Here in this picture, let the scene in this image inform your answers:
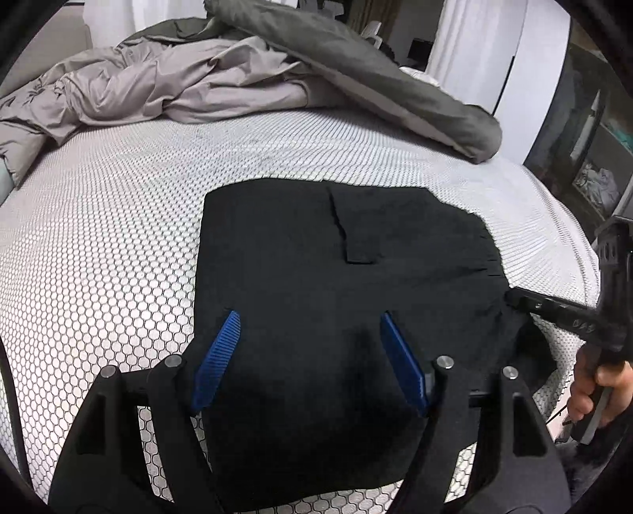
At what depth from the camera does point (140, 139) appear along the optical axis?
36.4 centimetres

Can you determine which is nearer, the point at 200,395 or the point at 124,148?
the point at 200,395

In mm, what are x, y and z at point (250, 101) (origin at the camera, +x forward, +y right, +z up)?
(484, -141, 358)

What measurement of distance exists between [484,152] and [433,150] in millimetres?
168

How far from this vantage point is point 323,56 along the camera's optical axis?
451 millimetres

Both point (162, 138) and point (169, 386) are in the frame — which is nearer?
point (169, 386)

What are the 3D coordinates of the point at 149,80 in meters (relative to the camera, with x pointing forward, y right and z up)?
(0.375, -0.387, 0.414)

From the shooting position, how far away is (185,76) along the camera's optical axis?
1.331ft

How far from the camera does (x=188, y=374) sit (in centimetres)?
6.8

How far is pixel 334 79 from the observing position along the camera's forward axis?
0.49 metres

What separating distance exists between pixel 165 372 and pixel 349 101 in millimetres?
696

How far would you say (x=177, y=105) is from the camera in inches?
17.04

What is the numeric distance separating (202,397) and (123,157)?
446 mm

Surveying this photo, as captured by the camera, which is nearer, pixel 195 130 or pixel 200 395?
pixel 200 395

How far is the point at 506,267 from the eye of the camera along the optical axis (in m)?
0.26

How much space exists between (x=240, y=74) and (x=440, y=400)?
2.132 feet

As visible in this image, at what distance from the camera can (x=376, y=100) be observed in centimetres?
49.3

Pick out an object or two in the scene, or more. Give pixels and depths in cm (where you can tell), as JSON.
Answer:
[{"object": "darker grey duvet", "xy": [376, 75], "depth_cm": 44.1}, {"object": "bed", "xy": [99, 245]}]
